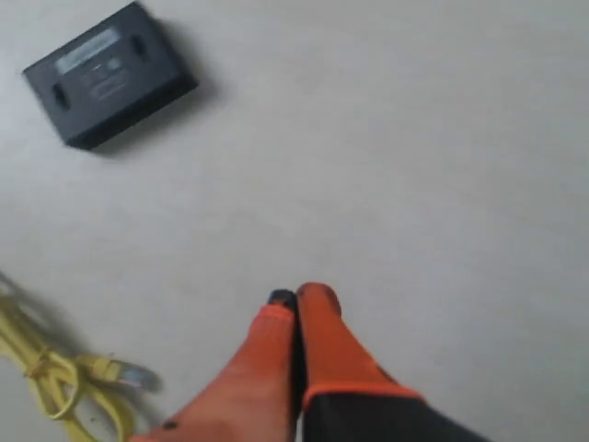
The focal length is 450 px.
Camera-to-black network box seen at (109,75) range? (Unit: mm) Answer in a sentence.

From the viewpoint of this photo, the black network box seen at (109,75) is 257 mm away.

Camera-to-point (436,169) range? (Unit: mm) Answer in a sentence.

From the viewpoint of this photo, point (436,169) is 260 mm away.

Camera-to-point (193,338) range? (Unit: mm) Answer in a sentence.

From the viewpoint of this photo, point (193,338) is 268 mm away.

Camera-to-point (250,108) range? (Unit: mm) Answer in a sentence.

From the viewpoint of this photo, point (250,108) is 273 mm away.

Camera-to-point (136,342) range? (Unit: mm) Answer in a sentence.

From the viewpoint of this photo, point (136,342) is 270 mm away.

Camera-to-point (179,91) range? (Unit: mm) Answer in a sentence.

From the viewpoint of this photo, point (179,91) is 270 mm away.

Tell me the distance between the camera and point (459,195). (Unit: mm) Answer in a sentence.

The depth at point (459,195) is 258 mm.

